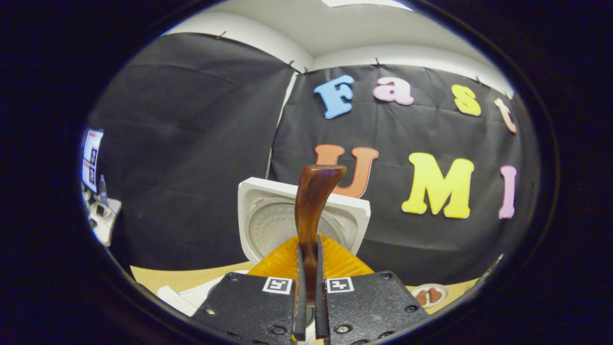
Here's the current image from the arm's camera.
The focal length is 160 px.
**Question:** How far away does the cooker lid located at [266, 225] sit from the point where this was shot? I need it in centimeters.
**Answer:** 22.8

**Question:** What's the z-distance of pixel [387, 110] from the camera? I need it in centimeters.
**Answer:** 63.0

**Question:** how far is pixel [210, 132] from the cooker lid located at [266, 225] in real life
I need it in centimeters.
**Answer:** 61.4

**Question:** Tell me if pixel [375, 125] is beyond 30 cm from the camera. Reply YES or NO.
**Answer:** YES

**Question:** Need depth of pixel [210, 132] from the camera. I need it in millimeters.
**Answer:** 585

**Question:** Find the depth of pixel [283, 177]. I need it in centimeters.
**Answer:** 79.3

